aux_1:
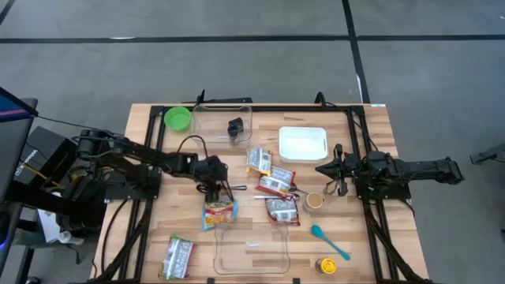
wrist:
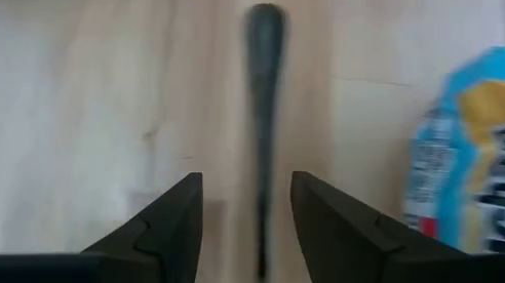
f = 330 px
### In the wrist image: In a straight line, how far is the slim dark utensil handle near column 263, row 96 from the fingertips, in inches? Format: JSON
{"estimate_in": 2.1}

